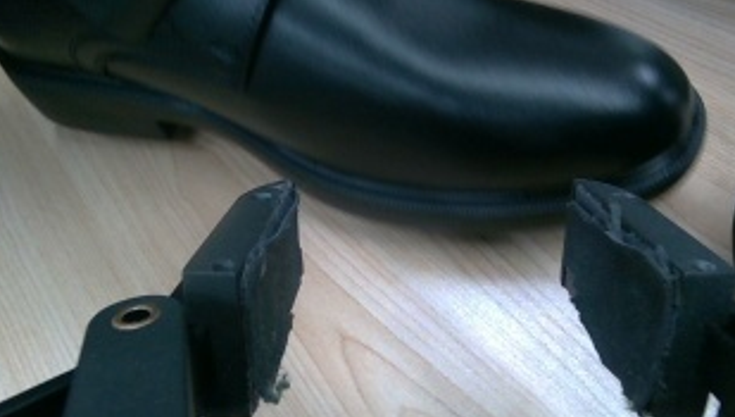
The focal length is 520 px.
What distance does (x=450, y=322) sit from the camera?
172 millimetres

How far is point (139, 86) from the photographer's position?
20.5 cm

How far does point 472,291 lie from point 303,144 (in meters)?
0.077

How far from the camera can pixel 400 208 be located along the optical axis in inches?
6.97

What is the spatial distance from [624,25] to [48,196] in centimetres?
27.1

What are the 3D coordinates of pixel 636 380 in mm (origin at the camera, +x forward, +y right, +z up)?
(77, 41, -26)

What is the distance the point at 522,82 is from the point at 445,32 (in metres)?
0.029

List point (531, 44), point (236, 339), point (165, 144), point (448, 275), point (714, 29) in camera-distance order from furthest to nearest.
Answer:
1. point (165, 144)
2. point (714, 29)
3. point (448, 275)
4. point (531, 44)
5. point (236, 339)

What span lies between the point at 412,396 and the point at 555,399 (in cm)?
4.3

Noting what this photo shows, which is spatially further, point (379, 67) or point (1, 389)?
point (1, 389)

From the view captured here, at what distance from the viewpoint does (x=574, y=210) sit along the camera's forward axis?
92mm

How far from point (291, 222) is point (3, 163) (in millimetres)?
243

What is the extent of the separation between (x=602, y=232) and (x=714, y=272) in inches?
0.73

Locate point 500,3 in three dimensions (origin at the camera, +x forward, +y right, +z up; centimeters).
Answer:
(16.9, 4.5, 6.9)

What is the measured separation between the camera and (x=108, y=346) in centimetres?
6.3

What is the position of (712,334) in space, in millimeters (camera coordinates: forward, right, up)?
(69, 47, -17)

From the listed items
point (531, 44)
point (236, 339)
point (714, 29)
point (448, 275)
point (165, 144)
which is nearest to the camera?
point (236, 339)

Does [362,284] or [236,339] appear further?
[362,284]

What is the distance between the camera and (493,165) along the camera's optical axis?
0.158 m

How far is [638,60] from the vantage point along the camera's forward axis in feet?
0.500

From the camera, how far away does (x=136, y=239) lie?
0.722 feet

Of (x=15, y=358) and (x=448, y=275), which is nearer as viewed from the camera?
(x=448, y=275)

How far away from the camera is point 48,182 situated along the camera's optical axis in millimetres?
249
